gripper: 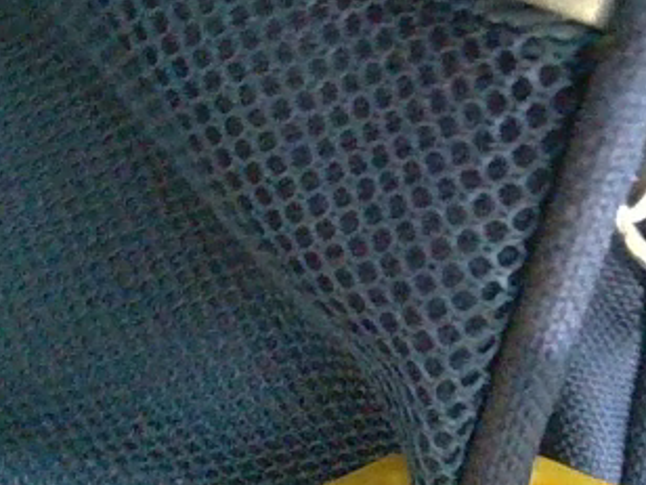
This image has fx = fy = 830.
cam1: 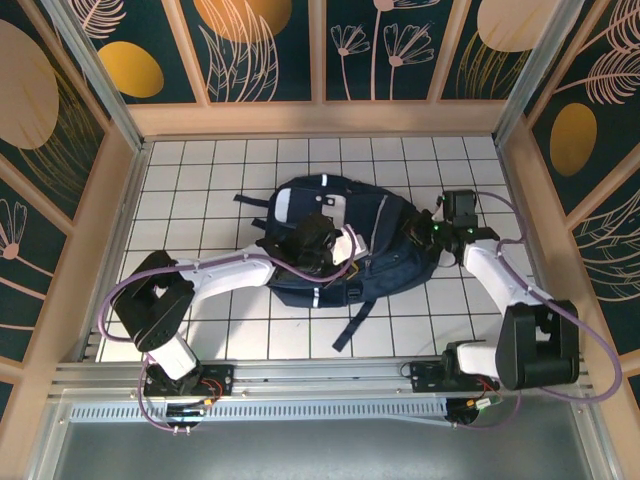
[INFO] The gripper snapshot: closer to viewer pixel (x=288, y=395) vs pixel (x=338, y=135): pixel (x=338, y=135)
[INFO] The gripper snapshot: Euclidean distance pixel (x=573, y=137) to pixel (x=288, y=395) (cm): 4.9
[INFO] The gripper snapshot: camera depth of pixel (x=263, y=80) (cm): 6.9
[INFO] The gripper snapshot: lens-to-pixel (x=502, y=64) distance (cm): 6.0
